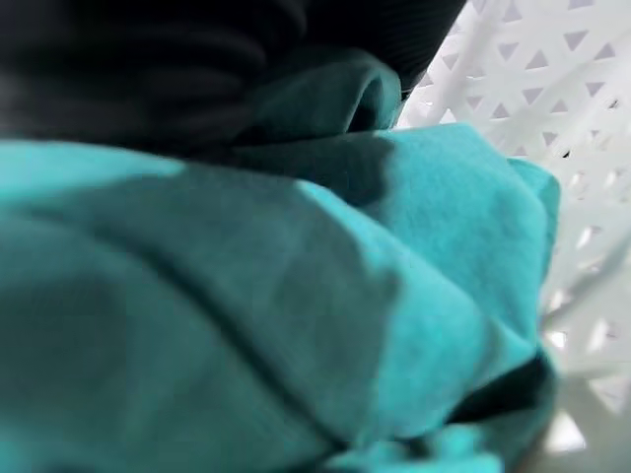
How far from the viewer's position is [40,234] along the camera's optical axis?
49 mm

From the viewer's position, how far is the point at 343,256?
0.208 ft

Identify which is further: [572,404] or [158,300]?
[572,404]

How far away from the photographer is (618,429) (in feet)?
0.229

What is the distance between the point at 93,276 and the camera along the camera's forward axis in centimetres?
4.8

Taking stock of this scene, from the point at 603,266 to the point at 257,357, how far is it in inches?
4.91

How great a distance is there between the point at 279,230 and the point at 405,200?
3.5cm

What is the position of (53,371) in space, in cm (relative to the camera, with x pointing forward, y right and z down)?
(4.4, -3.4, 1.7)

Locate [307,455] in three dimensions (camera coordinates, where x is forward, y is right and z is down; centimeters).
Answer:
(5.6, 0.1, 3.7)

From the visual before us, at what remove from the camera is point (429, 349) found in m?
0.063

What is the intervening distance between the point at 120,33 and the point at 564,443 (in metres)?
0.116

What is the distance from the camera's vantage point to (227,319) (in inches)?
2.10

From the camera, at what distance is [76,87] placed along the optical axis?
0.061 m

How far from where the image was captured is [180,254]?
5.3 cm

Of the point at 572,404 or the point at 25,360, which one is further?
the point at 572,404

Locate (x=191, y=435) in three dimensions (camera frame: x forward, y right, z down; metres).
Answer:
(0.050, -0.017, 0.029)

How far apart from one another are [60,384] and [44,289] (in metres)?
0.014

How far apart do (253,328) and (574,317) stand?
0.385 ft

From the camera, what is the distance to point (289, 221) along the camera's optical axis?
63 millimetres

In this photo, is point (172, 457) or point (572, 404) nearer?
point (172, 457)
